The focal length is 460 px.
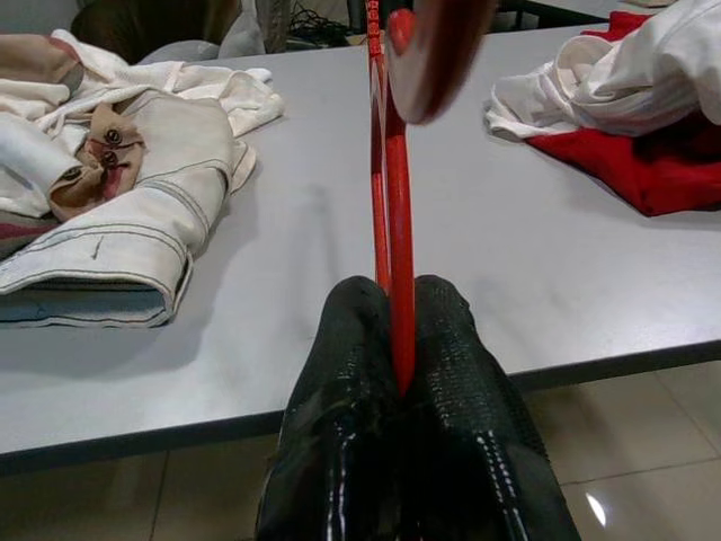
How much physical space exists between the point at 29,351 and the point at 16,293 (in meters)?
0.04

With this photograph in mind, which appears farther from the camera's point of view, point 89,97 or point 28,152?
point 89,97

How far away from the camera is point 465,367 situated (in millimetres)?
64

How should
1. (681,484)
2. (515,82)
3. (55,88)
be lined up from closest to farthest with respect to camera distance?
1. (55,88)
2. (515,82)
3. (681,484)

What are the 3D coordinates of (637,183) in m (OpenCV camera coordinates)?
(0.193, -0.059, 0.318)

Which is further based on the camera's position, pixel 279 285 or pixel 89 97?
pixel 89 97

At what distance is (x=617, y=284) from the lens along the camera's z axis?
258mm

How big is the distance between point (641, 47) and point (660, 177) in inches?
4.13

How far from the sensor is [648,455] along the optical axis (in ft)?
2.92

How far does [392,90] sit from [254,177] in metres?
0.34

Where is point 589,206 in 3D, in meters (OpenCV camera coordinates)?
(0.162, -0.043, 0.321)

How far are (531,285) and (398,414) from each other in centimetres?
21.8

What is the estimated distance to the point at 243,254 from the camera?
29.9cm

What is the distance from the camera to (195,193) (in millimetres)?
292

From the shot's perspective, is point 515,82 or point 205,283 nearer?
point 205,283

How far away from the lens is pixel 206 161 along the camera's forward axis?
1.041 ft

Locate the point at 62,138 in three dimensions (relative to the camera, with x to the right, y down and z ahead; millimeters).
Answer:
(-203, -90, 318)

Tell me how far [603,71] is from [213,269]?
13.75 inches

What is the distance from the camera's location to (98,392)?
0.22m

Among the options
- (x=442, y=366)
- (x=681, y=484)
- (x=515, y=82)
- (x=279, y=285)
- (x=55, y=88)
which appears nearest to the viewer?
(x=442, y=366)

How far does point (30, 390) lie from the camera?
8.57 inches

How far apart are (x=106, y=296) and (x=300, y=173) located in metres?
0.19

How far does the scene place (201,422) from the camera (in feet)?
0.67
